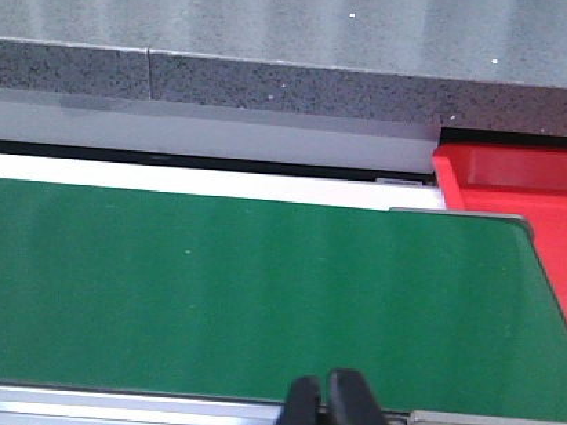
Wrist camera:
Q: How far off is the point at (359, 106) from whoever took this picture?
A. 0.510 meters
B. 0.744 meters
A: A
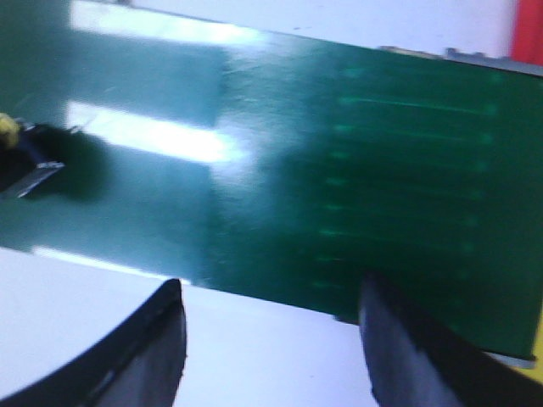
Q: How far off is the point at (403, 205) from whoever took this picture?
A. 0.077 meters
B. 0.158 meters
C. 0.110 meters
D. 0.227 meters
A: D
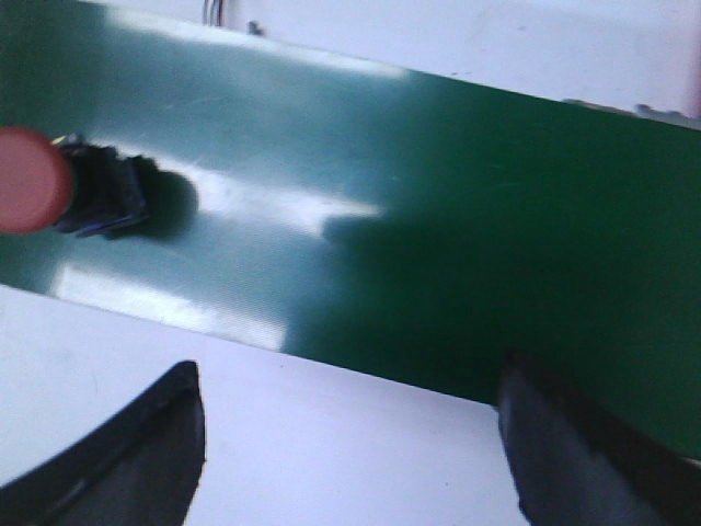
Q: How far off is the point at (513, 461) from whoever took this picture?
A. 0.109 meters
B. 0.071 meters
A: A
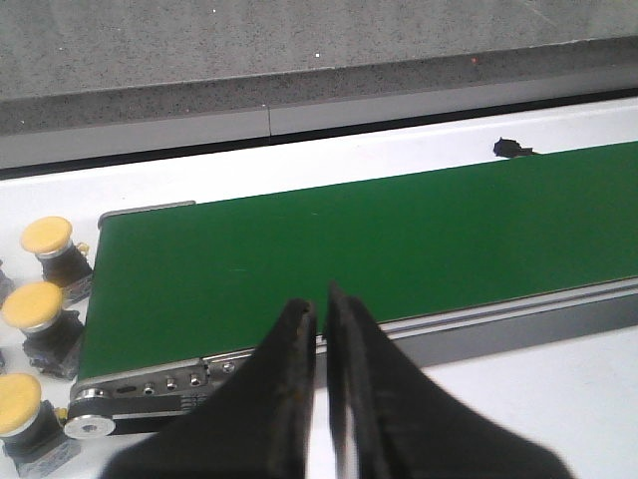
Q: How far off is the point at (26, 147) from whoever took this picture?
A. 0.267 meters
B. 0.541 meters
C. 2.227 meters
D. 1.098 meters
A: B
